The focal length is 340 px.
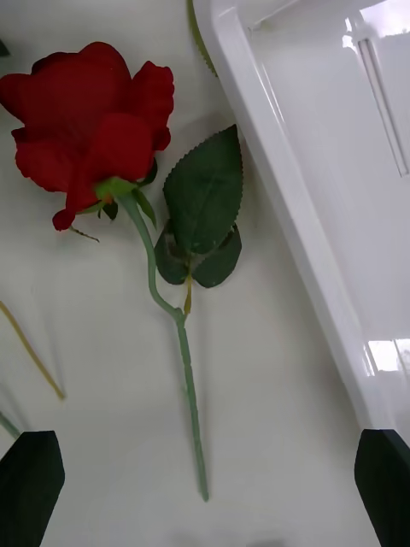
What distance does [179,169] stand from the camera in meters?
0.18

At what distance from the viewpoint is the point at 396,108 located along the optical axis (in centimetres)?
18.1

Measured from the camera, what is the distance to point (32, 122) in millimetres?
152

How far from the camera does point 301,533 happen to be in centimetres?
27.5

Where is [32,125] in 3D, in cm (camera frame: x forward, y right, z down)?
(15.3, -7.7, -6.9)

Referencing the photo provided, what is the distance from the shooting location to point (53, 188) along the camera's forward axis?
0.16 metres

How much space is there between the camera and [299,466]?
25.7 centimetres

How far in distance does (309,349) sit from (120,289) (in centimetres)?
13.6

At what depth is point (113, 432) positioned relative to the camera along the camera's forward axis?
0.861 ft

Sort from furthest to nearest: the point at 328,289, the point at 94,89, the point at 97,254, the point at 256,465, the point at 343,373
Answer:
1. the point at 256,465
2. the point at 97,254
3. the point at 343,373
4. the point at 328,289
5. the point at 94,89

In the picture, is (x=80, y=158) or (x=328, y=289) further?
(x=328, y=289)

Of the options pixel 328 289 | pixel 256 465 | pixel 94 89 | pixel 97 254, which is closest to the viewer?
pixel 94 89

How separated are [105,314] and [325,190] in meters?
0.17

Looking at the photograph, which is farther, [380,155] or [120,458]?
[120,458]

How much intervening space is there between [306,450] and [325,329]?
11.8cm

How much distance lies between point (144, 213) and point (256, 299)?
0.09 m

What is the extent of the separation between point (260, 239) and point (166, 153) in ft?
0.26

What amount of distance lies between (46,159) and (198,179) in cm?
7.5

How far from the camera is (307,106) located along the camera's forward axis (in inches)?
7.22

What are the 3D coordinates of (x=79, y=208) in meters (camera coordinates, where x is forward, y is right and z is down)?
(0.162, -0.059, -0.032)

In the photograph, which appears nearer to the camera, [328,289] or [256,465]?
[328,289]

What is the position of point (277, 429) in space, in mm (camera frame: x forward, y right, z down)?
(249, 57, 116)

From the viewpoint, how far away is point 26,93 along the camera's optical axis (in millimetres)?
147
